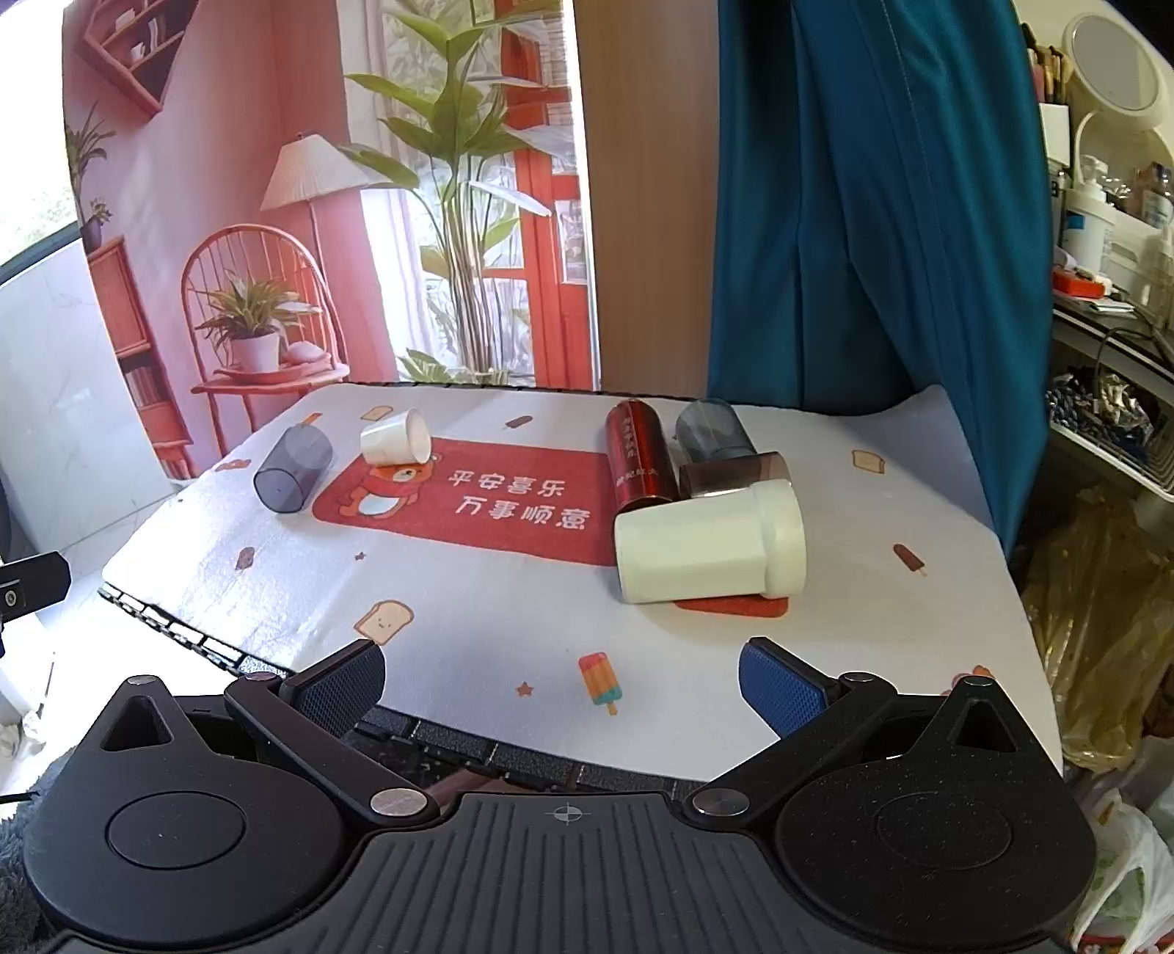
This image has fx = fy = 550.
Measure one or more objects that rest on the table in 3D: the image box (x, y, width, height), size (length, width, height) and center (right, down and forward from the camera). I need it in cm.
1. white paper cup: [614, 479, 192, 124]; [13.8, 5.1, 9.0]; [9.1, 6.0, 39.9] cm

